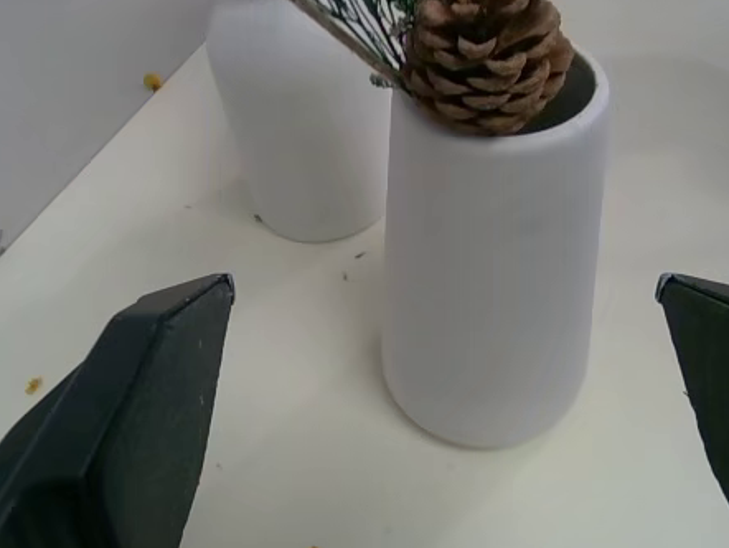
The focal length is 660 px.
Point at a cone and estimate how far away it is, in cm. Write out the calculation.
Position in the image: (489, 51)
Edge pixels: (415, 19), (566, 69)
Apparent span = √((566 - 415)² + (69 - 19)²) = 159 px
Actual span ≈ 3.4 cm
Distance from the camera = focal length × actual span / apparent span = 660 × 3.4 / 159 = 14.1 cm
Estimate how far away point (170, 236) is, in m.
0.33
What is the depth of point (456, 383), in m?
0.21
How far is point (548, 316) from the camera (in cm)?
19.0
